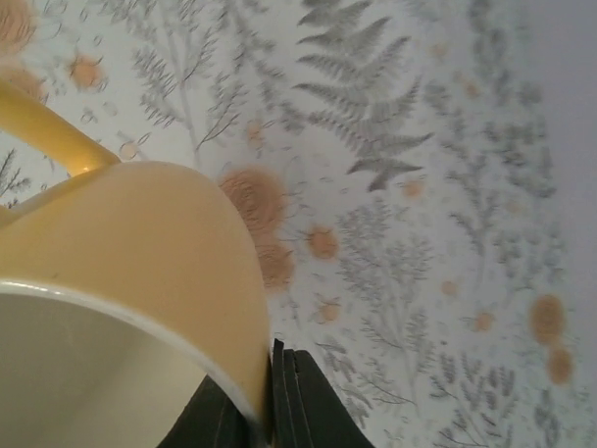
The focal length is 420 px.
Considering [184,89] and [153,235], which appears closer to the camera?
[153,235]

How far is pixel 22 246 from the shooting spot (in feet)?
0.211

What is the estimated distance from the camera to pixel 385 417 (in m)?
0.294

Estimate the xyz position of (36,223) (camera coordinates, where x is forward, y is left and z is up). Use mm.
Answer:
(73, 49, 0)

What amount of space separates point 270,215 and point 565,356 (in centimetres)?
28.0

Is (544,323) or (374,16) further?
(544,323)

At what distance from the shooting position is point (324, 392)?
0.072 m

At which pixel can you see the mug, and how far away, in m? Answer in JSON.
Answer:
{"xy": [133, 240], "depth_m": 0.076}

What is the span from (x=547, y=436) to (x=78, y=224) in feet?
1.327

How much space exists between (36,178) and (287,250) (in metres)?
0.151

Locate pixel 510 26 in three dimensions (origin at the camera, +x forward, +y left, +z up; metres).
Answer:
(0.356, -0.170, 0.159)

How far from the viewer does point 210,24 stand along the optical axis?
255 millimetres

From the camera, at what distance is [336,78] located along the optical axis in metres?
0.289

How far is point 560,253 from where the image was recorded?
36.7 cm

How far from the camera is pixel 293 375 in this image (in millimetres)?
79

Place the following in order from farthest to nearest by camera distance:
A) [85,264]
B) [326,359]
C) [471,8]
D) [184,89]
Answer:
[471,8], [326,359], [184,89], [85,264]

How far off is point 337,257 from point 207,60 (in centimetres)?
15.0

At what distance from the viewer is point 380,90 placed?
0.303 metres
